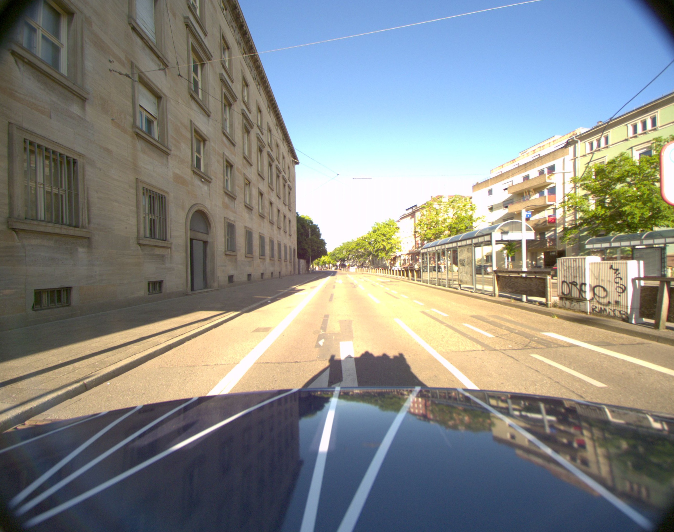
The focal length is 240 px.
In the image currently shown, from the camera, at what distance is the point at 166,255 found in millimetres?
10209

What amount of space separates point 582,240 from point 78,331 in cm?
4129

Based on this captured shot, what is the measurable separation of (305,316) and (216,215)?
32.9 ft

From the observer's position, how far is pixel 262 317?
26.9 ft

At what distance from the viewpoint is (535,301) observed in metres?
7.33

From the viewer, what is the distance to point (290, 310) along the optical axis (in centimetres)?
928

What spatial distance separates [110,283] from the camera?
7.70 m

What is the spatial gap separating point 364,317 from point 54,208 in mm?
8975

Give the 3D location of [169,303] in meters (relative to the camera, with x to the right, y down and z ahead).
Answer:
(-7.07, 1.47, 9.92)

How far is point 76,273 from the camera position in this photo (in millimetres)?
6682

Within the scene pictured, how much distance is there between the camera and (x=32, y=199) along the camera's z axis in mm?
6008

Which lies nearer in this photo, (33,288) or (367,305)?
(33,288)

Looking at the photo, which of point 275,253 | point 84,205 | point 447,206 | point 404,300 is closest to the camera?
point 84,205

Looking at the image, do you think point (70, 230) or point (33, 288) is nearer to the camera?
point (33, 288)

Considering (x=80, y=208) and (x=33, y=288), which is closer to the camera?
(x=33, y=288)

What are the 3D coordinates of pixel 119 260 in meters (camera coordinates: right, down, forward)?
(-7.41, -0.28, 8.02)

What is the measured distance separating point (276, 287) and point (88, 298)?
1143cm

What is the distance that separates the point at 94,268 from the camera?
718 centimetres

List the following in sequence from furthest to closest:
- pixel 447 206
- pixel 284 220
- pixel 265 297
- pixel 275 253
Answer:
pixel 447 206 → pixel 284 220 → pixel 275 253 → pixel 265 297

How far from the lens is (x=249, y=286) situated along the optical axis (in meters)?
18.1

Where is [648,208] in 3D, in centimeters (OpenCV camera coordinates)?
(2342, -454, 1787)

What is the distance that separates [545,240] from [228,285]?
36.7 meters

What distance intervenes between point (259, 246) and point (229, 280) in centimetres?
649
